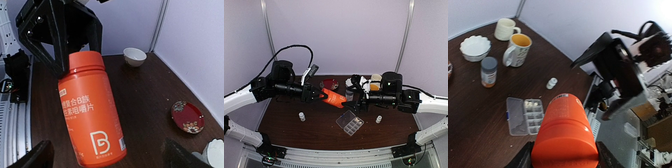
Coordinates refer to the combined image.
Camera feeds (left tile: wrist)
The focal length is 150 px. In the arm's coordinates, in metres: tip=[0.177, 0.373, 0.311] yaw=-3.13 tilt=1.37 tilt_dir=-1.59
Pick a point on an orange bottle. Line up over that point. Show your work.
Orange bottle: at (90, 111)
Spot straight below the gripper: (103, 159)
Gap right in the image: about -0.014 m
Gap up in the image: about 0.031 m
Image right, in the arm's axes = (cos(yaw), sin(yaw)) = (cos(-3.13), sin(-3.13)) = (-1.000, -0.012)
Image up, in the arm's axes = (-sin(yaw), cos(yaw)) = (0.012, -1.000)
Move = gap right * image right + gap up * image up = -0.014 * (-1.000, -0.012) + 0.031 * (0.012, -1.000) = (0.014, -0.031) m
Goal = tip + move = (0.177, 0.373) + (0.014, -0.031) = (0.191, 0.342) m
Distance to move = sqrt(0.014^2 + (-0.031)^2) = 0.034 m
Lined up already (within 0.02 m)? 0.034 >= 0.02, so no
